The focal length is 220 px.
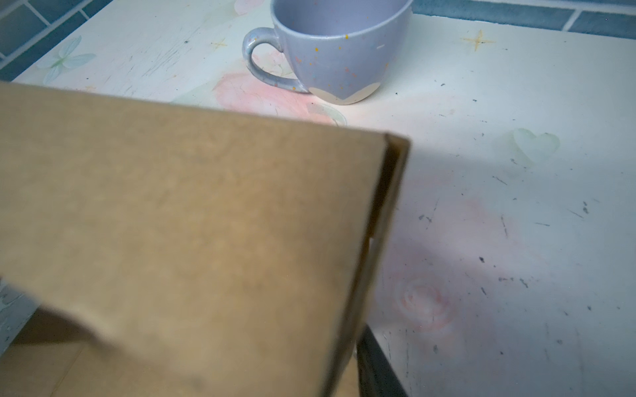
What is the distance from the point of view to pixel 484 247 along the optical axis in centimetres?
16.3

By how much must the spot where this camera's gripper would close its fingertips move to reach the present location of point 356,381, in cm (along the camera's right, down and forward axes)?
(2.1, 5.0, 4.3)

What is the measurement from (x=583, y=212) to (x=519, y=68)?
15.0cm

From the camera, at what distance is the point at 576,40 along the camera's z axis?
23.1 cm

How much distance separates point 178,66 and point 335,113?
0.252 meters

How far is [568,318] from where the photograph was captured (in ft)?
0.458

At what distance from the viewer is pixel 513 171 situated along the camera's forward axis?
183mm

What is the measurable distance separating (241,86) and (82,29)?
1.285 ft

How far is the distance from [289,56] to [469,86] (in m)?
0.180

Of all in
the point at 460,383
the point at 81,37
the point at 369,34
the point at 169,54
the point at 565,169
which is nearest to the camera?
the point at 460,383

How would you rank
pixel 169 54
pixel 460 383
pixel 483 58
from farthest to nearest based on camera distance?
pixel 169 54 > pixel 483 58 > pixel 460 383

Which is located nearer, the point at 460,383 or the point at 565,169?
the point at 460,383

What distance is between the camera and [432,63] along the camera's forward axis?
24.6 cm

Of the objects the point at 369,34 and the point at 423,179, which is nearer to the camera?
the point at 369,34

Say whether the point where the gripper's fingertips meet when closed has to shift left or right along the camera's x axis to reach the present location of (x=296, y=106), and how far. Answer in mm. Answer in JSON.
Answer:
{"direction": "left", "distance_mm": 29}

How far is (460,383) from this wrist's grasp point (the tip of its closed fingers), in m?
0.104

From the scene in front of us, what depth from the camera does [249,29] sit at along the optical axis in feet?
1.077

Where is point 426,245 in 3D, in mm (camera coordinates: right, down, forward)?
(78, 27, 169)

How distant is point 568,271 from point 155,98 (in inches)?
17.54

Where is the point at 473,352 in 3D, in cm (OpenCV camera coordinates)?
(9.3, 8.4, 13.9)

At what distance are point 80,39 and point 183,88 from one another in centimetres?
29.1

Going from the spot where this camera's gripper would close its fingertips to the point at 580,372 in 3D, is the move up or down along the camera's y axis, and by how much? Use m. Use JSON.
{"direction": "down", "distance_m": 0.039}

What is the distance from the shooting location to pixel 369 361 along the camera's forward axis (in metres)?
0.072

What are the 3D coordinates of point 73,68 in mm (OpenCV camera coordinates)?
(-396, -207, 355)

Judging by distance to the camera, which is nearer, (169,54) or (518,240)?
(518,240)

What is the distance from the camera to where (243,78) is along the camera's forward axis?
28.2 centimetres

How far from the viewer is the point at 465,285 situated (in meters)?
0.155
